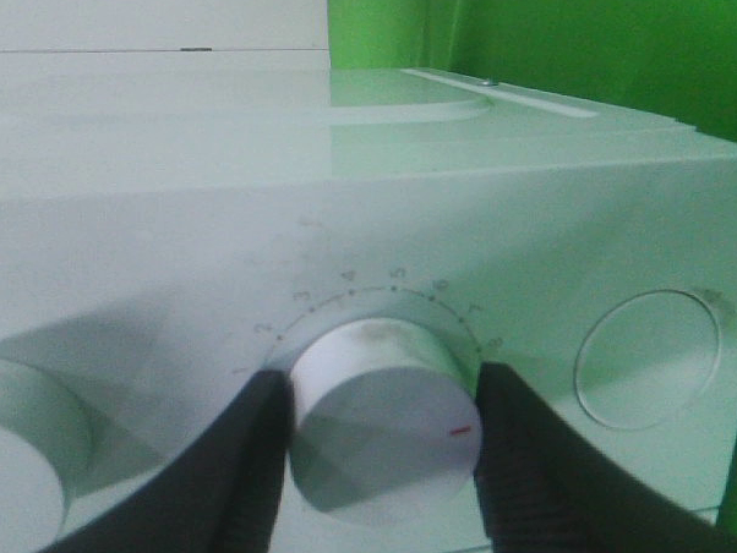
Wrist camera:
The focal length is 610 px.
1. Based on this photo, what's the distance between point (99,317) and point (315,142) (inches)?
I'd say 2.3 in.
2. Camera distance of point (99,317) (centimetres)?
10.8 cm.
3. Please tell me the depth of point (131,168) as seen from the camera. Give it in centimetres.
Around 11.6 cm.
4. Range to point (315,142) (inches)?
About 5.4 in from the camera.
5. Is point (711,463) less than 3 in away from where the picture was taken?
No.
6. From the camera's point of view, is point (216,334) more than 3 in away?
Yes.
